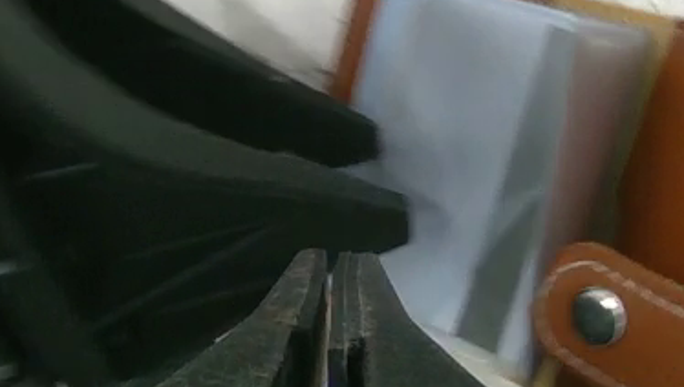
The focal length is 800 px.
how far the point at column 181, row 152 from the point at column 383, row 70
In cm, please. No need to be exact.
About 9 centimetres.

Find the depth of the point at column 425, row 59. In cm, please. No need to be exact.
Its depth is about 21 centimetres.

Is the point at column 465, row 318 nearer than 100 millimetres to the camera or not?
No

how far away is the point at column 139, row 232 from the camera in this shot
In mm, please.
162 millimetres, roughly.

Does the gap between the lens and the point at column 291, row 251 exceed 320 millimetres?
No

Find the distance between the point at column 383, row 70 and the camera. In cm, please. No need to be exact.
Estimated at 22 centimetres.

